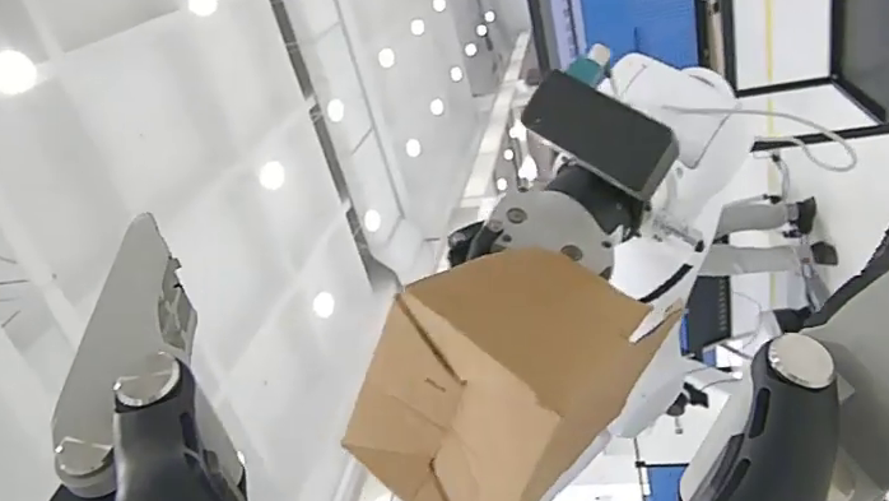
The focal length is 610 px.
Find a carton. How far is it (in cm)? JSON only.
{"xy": [504, 388], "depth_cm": 21.3}
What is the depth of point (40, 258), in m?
2.967
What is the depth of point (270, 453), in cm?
406.1
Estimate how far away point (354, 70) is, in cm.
526.6
